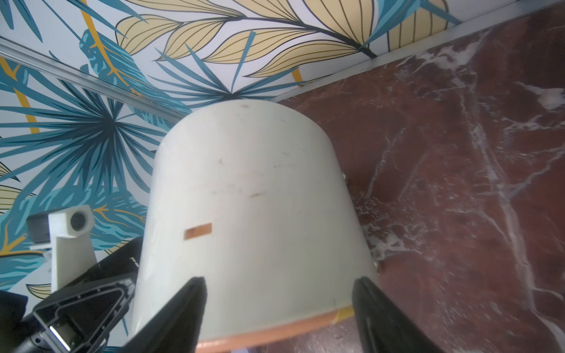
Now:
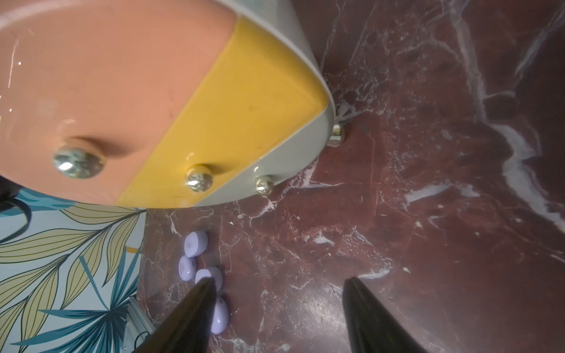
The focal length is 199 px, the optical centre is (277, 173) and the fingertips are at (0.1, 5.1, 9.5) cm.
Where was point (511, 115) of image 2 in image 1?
[559, 316]
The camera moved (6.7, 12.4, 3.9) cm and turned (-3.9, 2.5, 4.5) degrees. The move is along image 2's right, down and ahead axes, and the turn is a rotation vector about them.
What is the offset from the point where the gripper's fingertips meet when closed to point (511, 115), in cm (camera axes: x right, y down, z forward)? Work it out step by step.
Match in image 1: (559, 316)
Lens distortion: small, but non-square pixels can throw off triangulation
Depth: about 14.8 cm
Right of the camera: about 17.5 cm
Down from the camera: about -4.1 cm
From the fingertips = (right, down, depth) - fingertips = (17.5, -4.1, 14.8) - (0.1, 5.1, 9.5) = (17.4, -9.2, 5.3) cm
Would closing now pinch that exact spot? no
